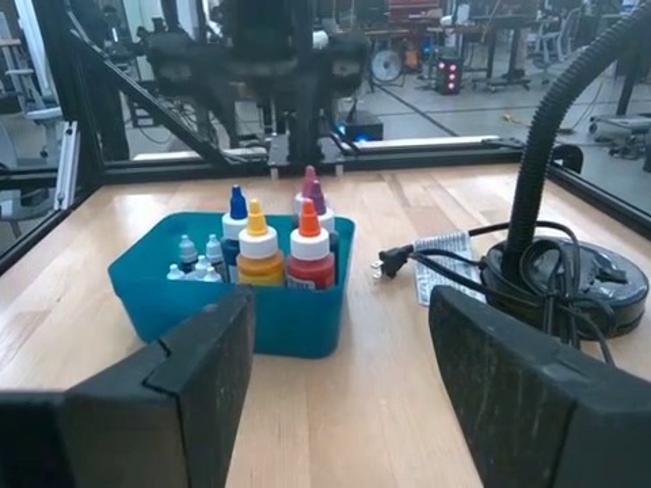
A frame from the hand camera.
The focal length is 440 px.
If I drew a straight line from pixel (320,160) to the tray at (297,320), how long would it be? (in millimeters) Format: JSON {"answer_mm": 472}
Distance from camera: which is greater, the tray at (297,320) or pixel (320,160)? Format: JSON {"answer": "pixel (320,160)"}
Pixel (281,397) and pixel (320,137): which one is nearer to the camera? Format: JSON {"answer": "pixel (281,397)"}
